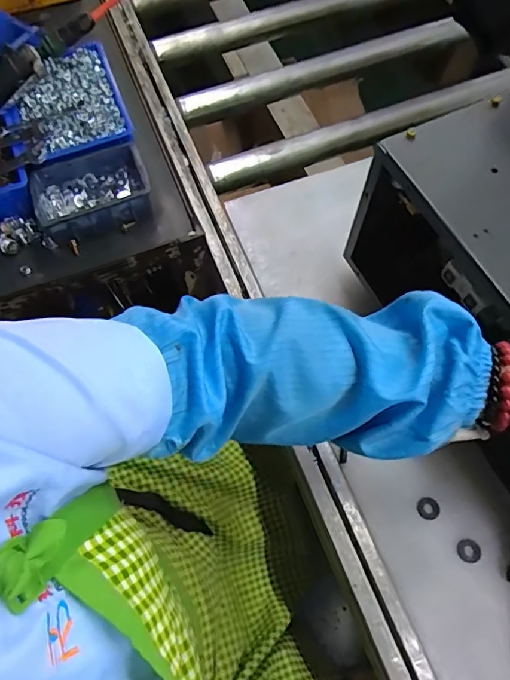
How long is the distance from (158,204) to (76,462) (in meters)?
0.455

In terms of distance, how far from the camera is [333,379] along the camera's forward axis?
31.0 cm

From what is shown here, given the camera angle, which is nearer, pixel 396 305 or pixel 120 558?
pixel 120 558

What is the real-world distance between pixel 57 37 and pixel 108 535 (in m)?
0.682

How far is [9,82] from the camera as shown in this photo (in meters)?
0.621

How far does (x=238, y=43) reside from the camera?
86.7 centimetres

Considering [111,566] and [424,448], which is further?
[424,448]

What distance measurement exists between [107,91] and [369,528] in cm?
65.5

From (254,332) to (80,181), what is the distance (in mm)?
462

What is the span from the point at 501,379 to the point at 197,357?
0.182 meters

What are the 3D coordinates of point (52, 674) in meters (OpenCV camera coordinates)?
(-0.084, 0.138, 0.197)

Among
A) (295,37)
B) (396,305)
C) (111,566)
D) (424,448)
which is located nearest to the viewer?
(111,566)

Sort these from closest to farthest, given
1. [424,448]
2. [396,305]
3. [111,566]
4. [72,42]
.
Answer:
[111,566] → [424,448] → [396,305] → [72,42]

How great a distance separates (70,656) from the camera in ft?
0.685

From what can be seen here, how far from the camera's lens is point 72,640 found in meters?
0.213

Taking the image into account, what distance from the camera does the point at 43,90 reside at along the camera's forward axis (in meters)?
0.642

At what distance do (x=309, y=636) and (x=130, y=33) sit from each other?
988 mm

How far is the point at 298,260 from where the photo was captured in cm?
63.5

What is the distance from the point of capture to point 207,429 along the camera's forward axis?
30.8cm

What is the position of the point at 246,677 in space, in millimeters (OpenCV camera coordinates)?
(-11, 390, 561)

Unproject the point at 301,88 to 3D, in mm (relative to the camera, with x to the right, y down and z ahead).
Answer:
(79, -436, 825)

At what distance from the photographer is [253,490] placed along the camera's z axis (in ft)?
2.184
